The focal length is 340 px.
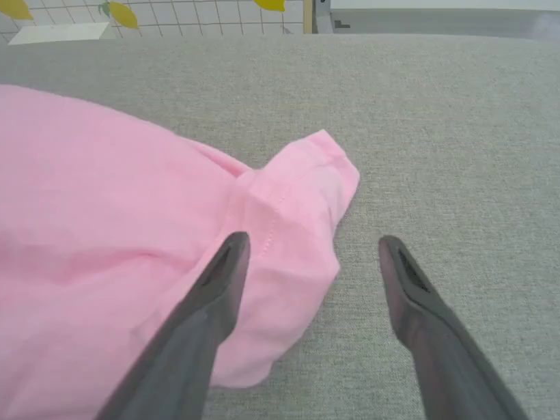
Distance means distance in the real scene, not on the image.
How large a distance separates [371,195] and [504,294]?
8.9 cm

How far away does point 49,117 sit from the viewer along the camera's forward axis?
0.610 ft

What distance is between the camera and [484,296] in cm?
17.0

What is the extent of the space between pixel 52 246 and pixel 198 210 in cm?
6.5

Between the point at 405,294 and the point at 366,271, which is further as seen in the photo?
the point at 366,271

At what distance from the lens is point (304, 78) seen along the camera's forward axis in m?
0.282

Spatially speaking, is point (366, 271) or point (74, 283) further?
point (366, 271)

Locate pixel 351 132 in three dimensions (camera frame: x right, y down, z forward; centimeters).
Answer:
(5.2, -5.5, 23.9)

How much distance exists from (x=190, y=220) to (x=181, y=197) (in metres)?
0.015

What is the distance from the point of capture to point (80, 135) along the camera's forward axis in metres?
0.182

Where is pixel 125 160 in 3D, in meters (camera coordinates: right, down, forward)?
(-0.079, -0.025, 0.180)

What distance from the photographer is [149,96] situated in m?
0.275

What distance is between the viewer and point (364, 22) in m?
0.949

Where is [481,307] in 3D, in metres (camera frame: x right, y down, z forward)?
(0.105, 0.051, 0.167)

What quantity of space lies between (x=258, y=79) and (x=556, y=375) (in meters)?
0.276

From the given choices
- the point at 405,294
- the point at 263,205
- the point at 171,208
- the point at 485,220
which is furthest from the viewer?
the point at 485,220

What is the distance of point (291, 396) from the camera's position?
0.495 feet

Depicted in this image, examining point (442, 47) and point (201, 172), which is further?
point (442, 47)

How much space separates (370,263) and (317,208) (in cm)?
5.4

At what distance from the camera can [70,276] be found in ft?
0.522

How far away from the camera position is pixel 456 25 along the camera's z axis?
0.936m

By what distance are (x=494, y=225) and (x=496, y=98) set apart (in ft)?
0.429

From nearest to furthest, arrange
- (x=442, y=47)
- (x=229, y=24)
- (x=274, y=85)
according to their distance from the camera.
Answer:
(x=274, y=85) < (x=442, y=47) < (x=229, y=24)
